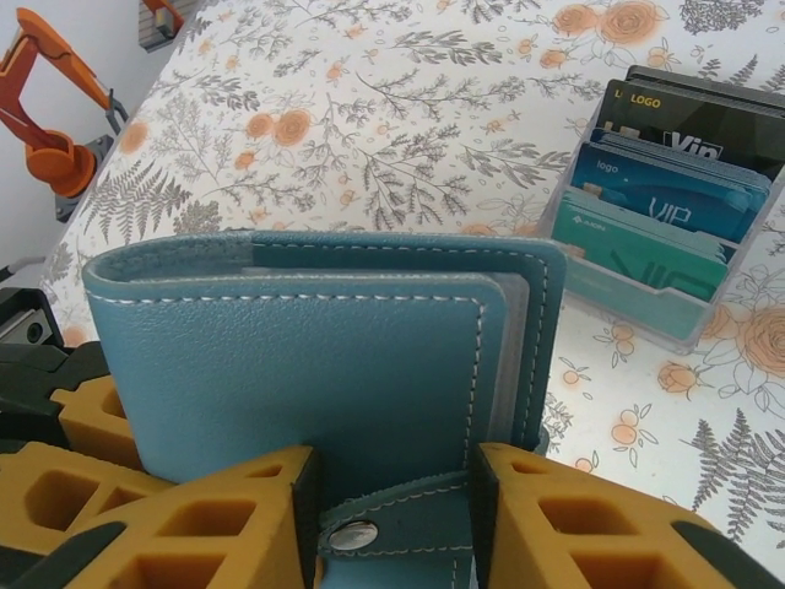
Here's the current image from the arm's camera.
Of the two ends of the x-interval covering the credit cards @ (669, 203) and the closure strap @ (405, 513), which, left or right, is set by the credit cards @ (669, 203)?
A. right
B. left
A. right

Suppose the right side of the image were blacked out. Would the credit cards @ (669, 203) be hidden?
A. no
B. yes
B. yes

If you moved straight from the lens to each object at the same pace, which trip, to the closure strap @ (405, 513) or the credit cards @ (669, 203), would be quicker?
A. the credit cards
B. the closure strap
B. the closure strap

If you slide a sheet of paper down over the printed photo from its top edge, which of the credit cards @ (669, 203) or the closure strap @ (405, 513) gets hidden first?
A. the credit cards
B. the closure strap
A. the credit cards

